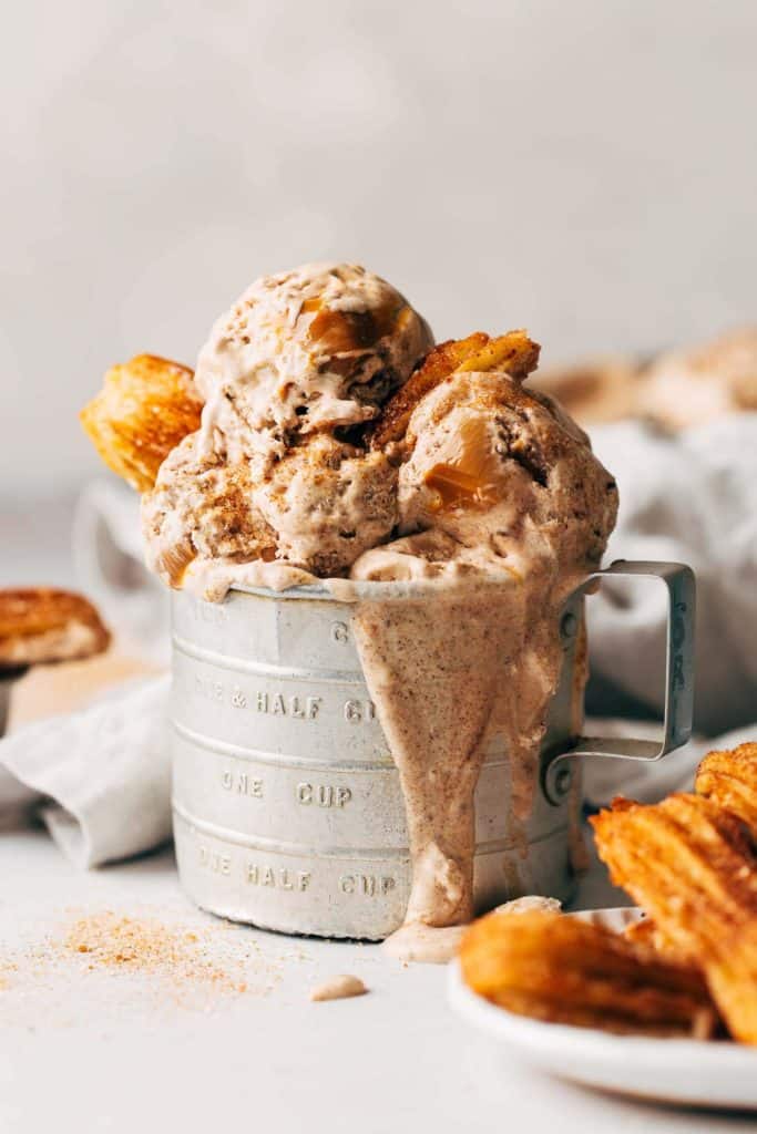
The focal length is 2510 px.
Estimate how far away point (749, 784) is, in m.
0.557
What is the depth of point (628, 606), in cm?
71.7
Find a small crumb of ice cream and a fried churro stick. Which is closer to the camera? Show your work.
Small crumb of ice cream: at (530, 905), depth ≈ 58.5 cm
Fried churro stick: at (582, 977), depth ≈ 48.2 cm
Comparison: 48.2 < 58.5
Answer: fried churro stick
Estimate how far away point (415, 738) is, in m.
0.570
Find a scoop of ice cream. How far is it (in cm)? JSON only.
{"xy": [494, 484], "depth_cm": 57.7}
